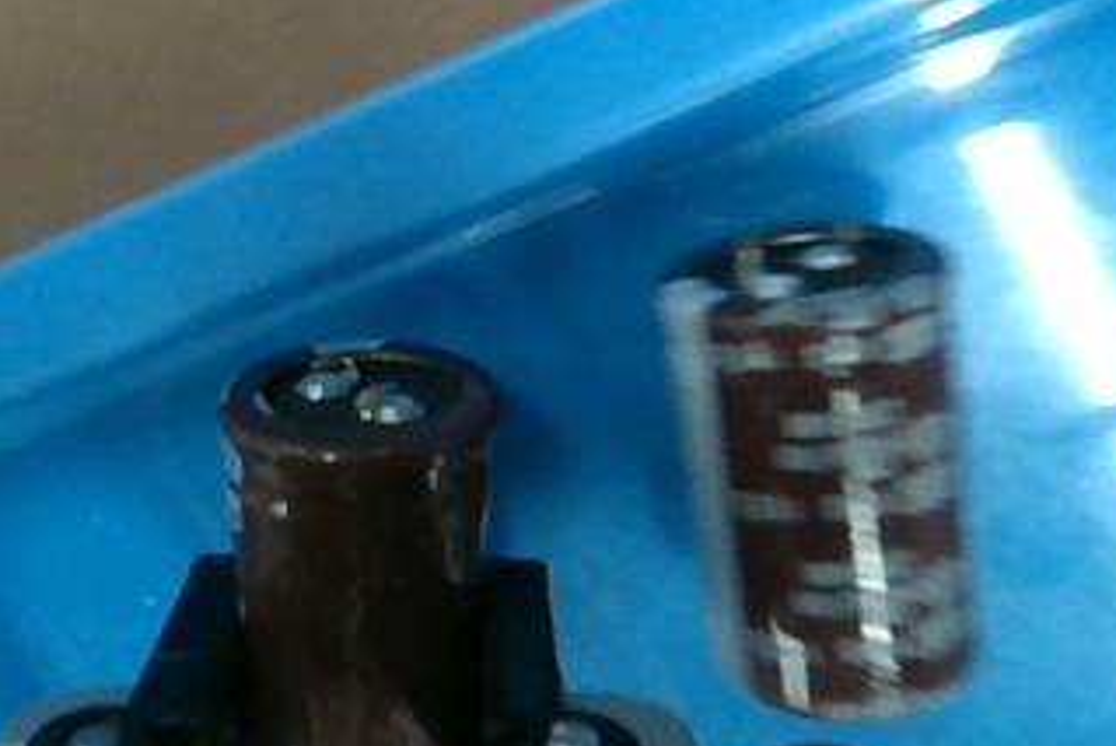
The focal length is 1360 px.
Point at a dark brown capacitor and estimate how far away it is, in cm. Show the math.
Pixel: (362, 474)
Edges: (246, 653), (477, 653)
Span in pixels = 477 - 246 = 231 px
Actual span ≈ 2.4 cm
Distance from the camera = focal length * actual span / span in pixels = 1360 * 2.4 / 231 = 14.1 cm
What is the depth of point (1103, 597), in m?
0.16
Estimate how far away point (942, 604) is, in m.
0.14
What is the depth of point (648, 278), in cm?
16.1
